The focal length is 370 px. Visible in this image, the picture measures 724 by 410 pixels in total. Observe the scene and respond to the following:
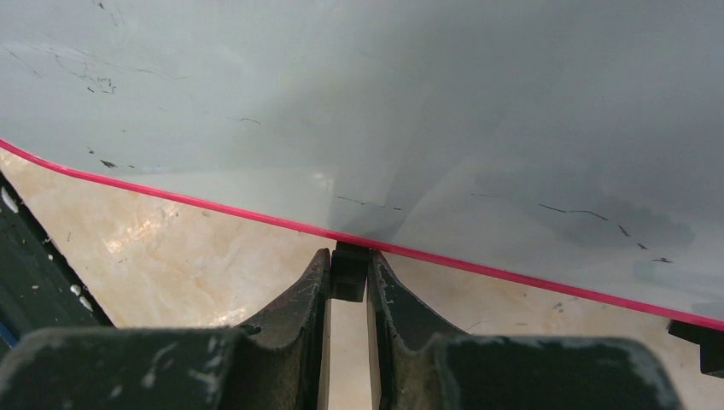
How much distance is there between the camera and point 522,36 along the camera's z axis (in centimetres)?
13.7

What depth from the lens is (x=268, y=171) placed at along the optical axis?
17.2 centimetres

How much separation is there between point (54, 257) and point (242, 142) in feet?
0.44

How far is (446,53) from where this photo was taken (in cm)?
14.3

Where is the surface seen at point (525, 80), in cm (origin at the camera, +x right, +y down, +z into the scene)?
(6.3, -4.9, 14.2)

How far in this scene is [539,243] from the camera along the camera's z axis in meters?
0.16

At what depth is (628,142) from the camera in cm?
14.2

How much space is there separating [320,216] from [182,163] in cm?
7.1

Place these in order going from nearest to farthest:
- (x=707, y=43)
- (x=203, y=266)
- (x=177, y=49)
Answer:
(x=707, y=43)
(x=177, y=49)
(x=203, y=266)

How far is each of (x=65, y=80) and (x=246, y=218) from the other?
0.337 feet

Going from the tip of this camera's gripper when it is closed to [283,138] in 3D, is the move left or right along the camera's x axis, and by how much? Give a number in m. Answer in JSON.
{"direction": "left", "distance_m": 0.031}

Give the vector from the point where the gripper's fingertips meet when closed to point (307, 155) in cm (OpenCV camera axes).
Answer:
(-2.1, -4.4, 1.7)

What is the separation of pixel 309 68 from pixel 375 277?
0.09m

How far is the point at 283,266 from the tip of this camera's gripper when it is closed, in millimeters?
48

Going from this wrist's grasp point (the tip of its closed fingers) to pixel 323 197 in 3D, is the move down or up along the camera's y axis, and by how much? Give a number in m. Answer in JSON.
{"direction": "up", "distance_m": 0.025}

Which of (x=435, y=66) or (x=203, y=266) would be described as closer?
(x=435, y=66)

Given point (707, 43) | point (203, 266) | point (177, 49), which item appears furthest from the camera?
point (203, 266)

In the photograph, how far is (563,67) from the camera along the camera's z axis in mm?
139

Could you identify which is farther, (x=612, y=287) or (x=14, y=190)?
(x=14, y=190)

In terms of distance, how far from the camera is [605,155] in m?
0.14

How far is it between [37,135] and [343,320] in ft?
0.58

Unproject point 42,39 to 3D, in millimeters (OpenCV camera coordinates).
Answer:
(-141, -74, 161)

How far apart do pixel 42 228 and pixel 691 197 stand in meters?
0.31

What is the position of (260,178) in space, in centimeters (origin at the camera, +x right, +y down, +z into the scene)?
(-4.8, -1.4, 17.3)

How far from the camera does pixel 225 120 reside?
0.544 feet

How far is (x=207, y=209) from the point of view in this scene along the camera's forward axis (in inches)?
7.07
